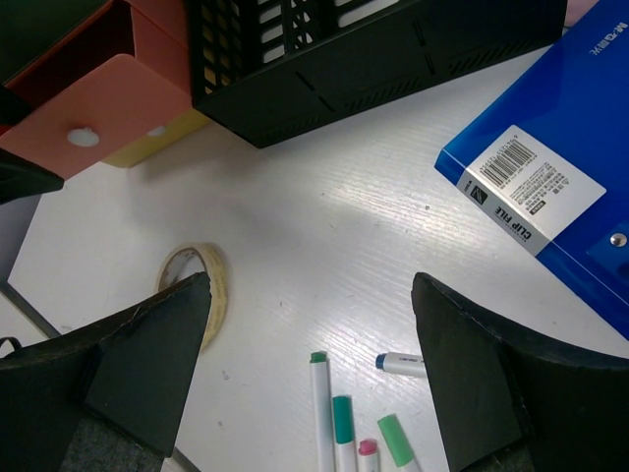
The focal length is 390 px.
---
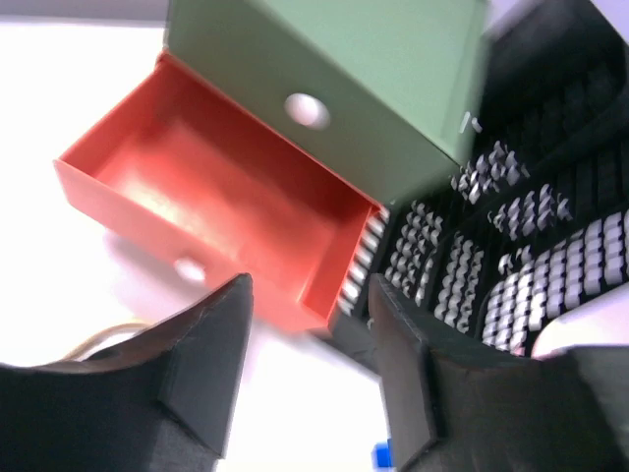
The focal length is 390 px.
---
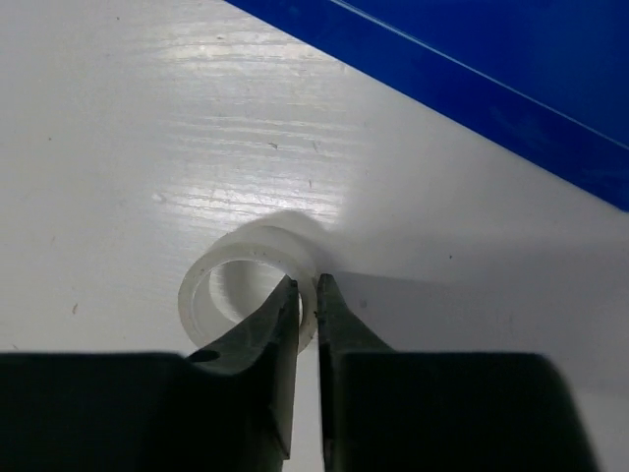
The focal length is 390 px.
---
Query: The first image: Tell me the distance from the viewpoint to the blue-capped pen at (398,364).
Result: 26.9 cm.
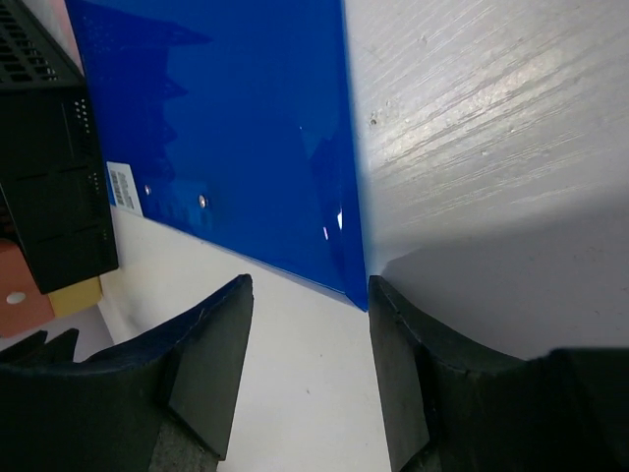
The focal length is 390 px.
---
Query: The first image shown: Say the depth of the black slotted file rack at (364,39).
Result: 24.3 cm.
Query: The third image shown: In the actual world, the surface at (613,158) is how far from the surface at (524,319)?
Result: 5.8 cm.
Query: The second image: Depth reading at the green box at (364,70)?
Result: 22.2 cm.
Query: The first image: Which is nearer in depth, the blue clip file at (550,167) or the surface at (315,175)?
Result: The blue clip file at (550,167).
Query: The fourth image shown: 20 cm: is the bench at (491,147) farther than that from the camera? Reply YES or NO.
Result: NO.
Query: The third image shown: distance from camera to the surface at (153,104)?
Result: 14.7 cm.
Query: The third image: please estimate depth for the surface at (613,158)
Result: 10.9 cm.
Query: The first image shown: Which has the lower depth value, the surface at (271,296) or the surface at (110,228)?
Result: The surface at (271,296).
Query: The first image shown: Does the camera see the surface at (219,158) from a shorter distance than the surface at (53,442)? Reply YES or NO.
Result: NO.
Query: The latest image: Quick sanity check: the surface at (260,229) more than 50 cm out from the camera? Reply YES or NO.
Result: NO.
